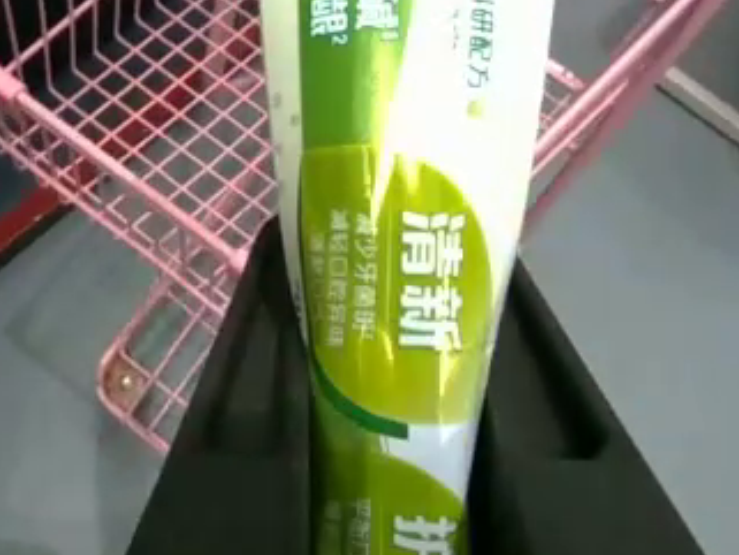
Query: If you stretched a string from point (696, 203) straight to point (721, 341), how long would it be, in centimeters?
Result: 25.6 centimeters
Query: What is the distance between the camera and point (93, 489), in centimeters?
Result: 104.0 centimeters
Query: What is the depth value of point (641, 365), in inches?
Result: 49.6 inches
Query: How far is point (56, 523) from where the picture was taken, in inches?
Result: 40.0 inches
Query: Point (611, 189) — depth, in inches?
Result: 54.1 inches
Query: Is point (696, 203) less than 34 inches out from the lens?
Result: no
